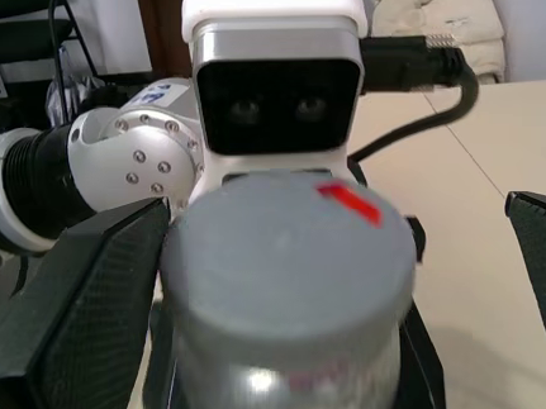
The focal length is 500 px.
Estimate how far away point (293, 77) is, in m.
0.118
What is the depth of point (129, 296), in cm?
7.4
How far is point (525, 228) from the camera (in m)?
0.096
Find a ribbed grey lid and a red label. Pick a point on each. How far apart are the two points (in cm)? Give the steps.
Ribbed grey lid: pixel (289, 266), depth ≈ 7.8 cm
Red label: pixel (345, 196), depth ≈ 9.7 cm
Offset across the image ≈ 1.4 cm
Depth offset = 9.7 - 7.8 = 1.9 cm
Straight-line distance = √(offset across the image² + depth offset²) = √(1.4² + 1.9²) = 2.4 cm
